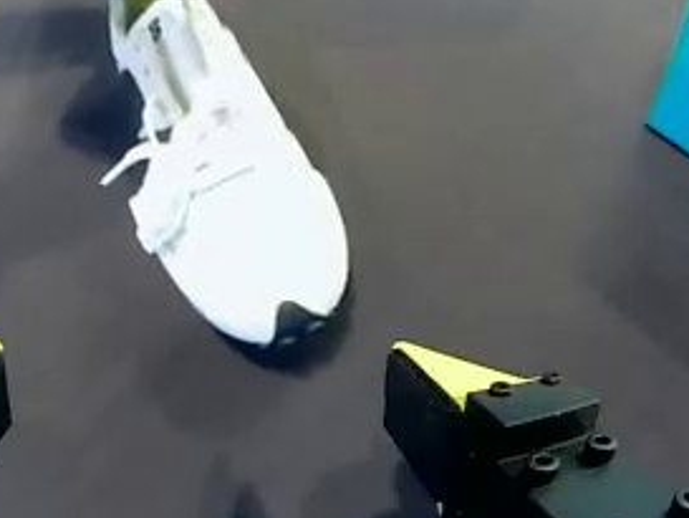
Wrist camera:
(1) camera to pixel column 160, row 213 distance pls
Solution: 26.6 cm
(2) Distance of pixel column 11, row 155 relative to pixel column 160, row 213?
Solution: 23.2 cm
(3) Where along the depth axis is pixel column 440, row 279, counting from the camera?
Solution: 32.8 cm
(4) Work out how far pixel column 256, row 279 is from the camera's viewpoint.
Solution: 25.7 cm
